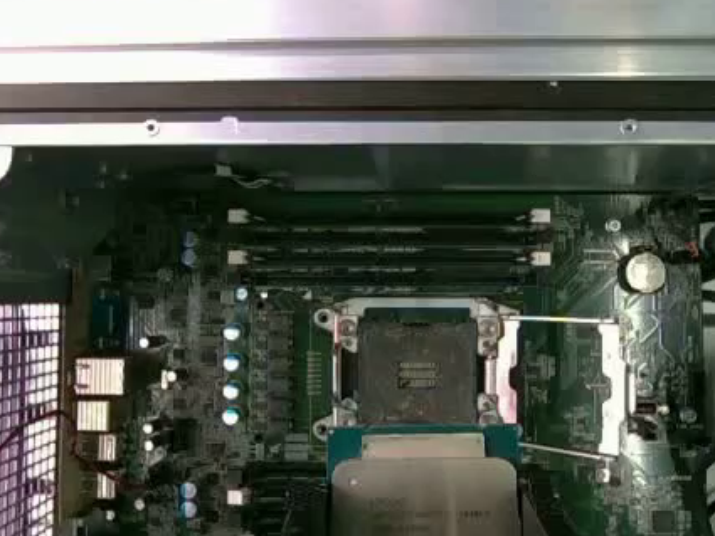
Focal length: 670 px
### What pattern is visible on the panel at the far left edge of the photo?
A grid of small openings

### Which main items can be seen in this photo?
The photo shows a circuit board inside a metal case, an open processor socket, a processor, memory slots, capacitors, a coin cell battery and a perforated panel.

### Work out how far pixel (275, 348) is from the camera's viewpoint.
Roughly 33.5 centimetres.

### Which object lies further away from the lens, pixel (26, 363) or pixel (301, 447)?
Pixel (301, 447).

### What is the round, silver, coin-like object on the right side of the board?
A coin cell battery

### Please tell me the depth of the motherboard @ (187, 343) as seen from the camera.
Roughly 34.3 centimetres.

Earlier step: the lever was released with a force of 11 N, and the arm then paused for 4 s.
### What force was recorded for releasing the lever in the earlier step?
11 N

